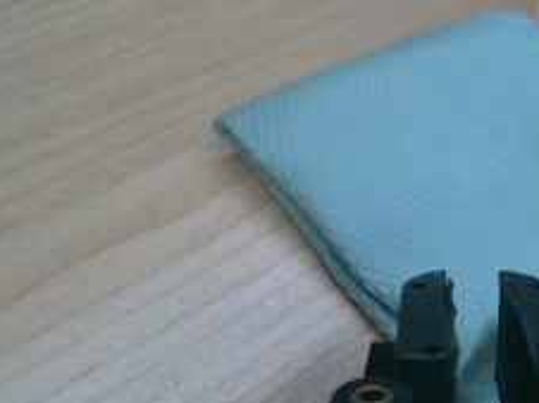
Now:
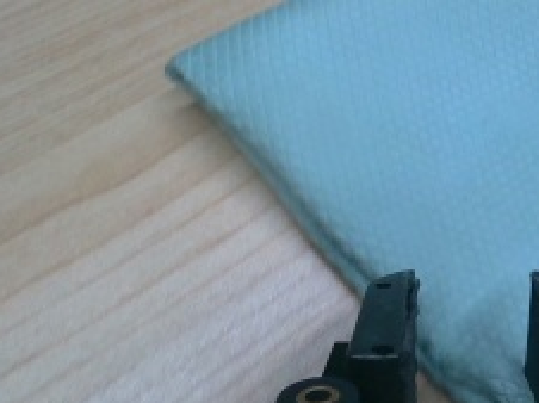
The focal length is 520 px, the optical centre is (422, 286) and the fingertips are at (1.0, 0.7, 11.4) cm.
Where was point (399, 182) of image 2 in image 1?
[413, 232]
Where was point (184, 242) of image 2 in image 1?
[224, 276]
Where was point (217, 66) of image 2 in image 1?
[261, 125]
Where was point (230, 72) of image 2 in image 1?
[273, 131]
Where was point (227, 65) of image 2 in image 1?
[271, 125]
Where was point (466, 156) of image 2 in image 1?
[470, 211]
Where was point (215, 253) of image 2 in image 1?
[251, 287]
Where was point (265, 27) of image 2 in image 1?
[304, 93]
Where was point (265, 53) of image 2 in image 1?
[304, 116]
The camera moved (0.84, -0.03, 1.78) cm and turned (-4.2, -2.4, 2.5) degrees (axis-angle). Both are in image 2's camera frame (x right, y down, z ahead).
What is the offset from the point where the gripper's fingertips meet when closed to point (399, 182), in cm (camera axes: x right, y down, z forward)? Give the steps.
Same point in image 1: (413, 232)
Lens distortion: small
With the camera's turn undone = (413, 232) rotated by (4.2, 2.4, -2.5) degrees = (432, 193)
Disparity in x = 432 − 399 = 33 px
Pixels from centre = 432 − 422 = 10 px
Depth = (focal length × move right − pixels from centre × move ahead) / disparity = (520 × 0.84 − 10 × 1.78) / 33 = (436.8 − 17.8) / 33 = 419 / 33 = 12.7 cm
Right of the camera = (x − centre x) × depth / focal length = (399 − 422) × 12.7 / 520 = -0.6 cm
Down from the camera = (y − centre y) × depth / focal length = (182 − 286) × 12.7 / 520 = -2.5 cm
From the fingertips = (right, down, depth) − fingertips = (-0.6, -2.5, 12.7) − (1.0, 0.7, 11.4) = (-1.6, -3.2, 1.3) cm
If I closed now, would that point be between the fingertips? no
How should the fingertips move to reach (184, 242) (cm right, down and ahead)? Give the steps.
Same point in image 1: (224, 276)
Lens distortion: small
With the camera's turn undone = (224, 276) rotated by (4.2, 2.4, -2.5) degrees = (247, 246)
Disparity in x = 247 − 184 = 63 px
Pixels from centre = 247 − 422 = -175 px
Depth = (focal length × move right − pixels from centre × move ahead) / disparity = (520 × 0.84 − (-175) × 1.78) / 63 = (436.8 − (-311.5)) / 63 = 748.3 / 63 = 11.9 cm
Right of the camera = (x − centre x) × depth / focal length = (184 − 422) × 11.9 / 520 = -5.4 cm
Down from the camera = (y − centre y) × depth / focal length = (242 − 286) × 11.9 / 520 = -1.0 cm
From the fingertips = (right, down, depth) − fingertips = (-5.4, -1.0, 11.9) − (1.0, 0.7, 11.4) = (-6.4, -1.7, 0.5) cm
If I closed now, would that point be between the fingertips? no
